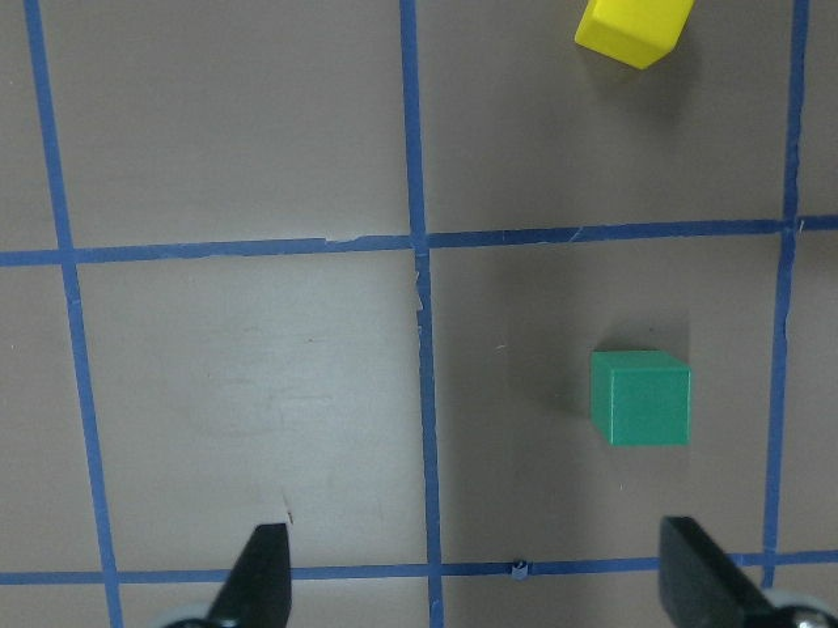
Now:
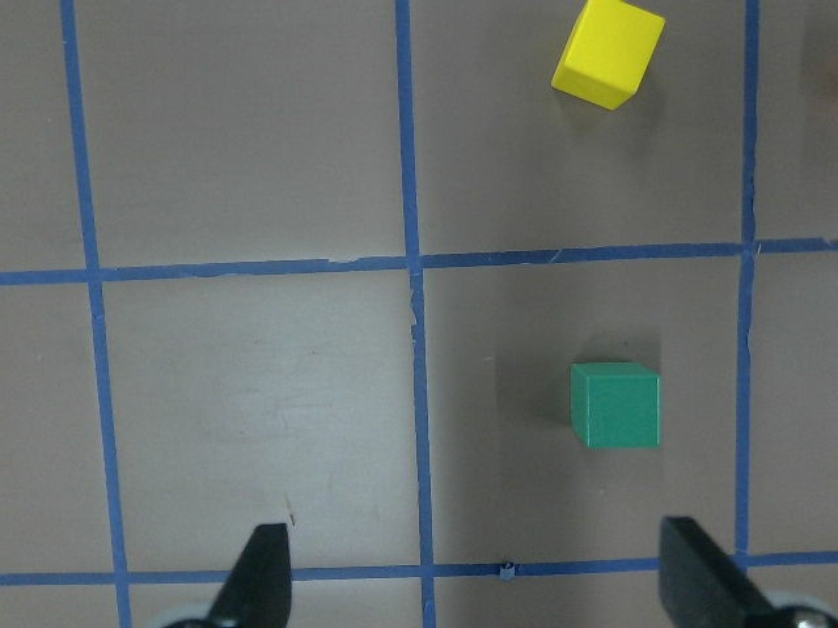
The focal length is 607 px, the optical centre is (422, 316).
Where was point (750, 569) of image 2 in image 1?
[778, 568]
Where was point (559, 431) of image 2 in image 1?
[577, 424]
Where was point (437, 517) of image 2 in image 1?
[445, 515]
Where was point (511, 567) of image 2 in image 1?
[524, 566]
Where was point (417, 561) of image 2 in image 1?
[423, 560]
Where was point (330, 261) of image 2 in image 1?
[327, 240]
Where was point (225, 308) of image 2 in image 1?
[213, 292]
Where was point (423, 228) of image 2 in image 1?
[430, 203]
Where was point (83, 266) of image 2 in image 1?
[54, 246]
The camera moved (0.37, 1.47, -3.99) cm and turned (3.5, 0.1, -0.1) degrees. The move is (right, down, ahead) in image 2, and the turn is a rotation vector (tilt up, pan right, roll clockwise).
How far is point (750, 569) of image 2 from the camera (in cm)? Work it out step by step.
Same point in image 1: (778, 568)
Lens distortion: small
Corrected for the turn = (778, 568) rotated by (-3.5, -0.1, 0.1) degrees = (786, 613)
Disparity in y = 613 - 569 = 44 px
Pixels from centre = 613 - 316 = 297 px
Depth = (focal length * move down - pixels from centre * move ahead) / disparity = (607 * 1.47 - 297 * (-3.99)) / 44 = (892.29 - (-1185.03)) / 44 = 2077.32 / 44 = 47.2 cm
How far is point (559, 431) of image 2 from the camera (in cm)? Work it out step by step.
Same point in image 1: (577, 424)
Lens distortion: small
Corrected for the turn = (577, 424) rotated by (-3.5, -0.1, 0.1) degrees = (578, 463)
Disparity in y = 463 - 431 = 32 px
Pixels from centre = 463 - 316 = 147 px
Depth = (focal length * move down - pixels from centre * move ahead) / disparity = (607 * 1.47 - 147 * (-3.99)) / 32 = (892.29 - (-586.53)) / 32 = 1478.82 / 32 = 46.2 cm
